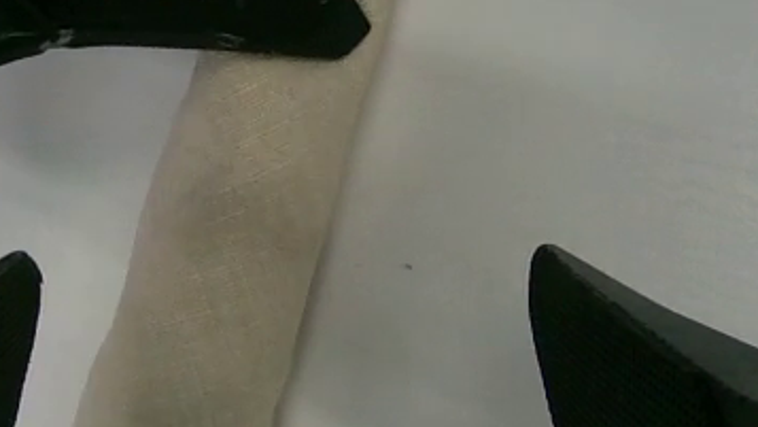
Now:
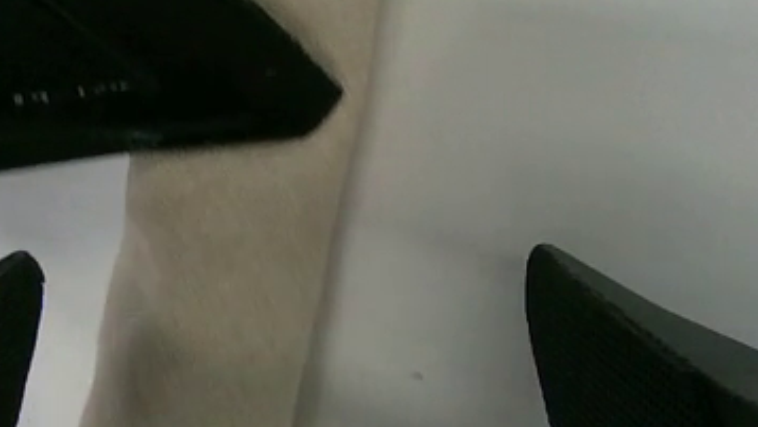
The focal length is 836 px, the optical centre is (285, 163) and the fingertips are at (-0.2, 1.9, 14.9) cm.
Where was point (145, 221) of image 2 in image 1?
[205, 110]
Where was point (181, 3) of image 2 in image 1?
out of view
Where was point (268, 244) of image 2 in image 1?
[304, 141]
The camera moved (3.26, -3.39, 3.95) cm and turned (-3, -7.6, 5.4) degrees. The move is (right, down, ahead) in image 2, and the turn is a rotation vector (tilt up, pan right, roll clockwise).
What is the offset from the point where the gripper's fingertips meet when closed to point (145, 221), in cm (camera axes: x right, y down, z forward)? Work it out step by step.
Same point in image 1: (205, 110)
Lens distortion: small
With the camera's turn undone = (205, 110) rotated by (3, 7.6, -5.4) degrees = (309, 69)
Disparity in x = 309 - 145 = 164 px
Pixels from centre = 309 - 285 = 24 px
Depth = (focal length * move right - pixels from centre * move ahead) / disparity = (836 * 3.26 - 24 * 3.95) / 164 = (2725.36 - 94.8) / 164 = 2630.56 / 164 = 16.0 cm
Right of the camera = (x - centre x) * depth / focal length = (145 - 285) * 16.0 / 836 = -2.7 cm
Down from the camera = (y - centre y) * depth / focal length = (221 - 163) * 16.0 / 836 = 1.1 cm
Offset = (right, down, depth) - fingertips = (-2.7, 1.1, 16.0) - (-0.2, 1.9, 14.9) = (-2.5, -0.8, 1.1) cm
Between the fingers? maybe
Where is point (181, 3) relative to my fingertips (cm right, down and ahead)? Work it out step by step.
Same point in image 1: out of view, so can't triangulate
Estimated depth ~ 13.5 cm
Right of the camera = (x - centre x) * depth / focal length = (181 - 285) * 13.5 / 836 = -1.7 cm
Down from the camera = (y - centre y) * depth / focal length = (3 - 163) * 13.5 / 836 = -2.6 cm
Offset = (right, down, depth) - fingertips = (-1.7, -2.6, 13.5) - (-0.2, 1.9, 14.9) = (-1.5, -4.5, -1.4) cm
Between the fingers? no
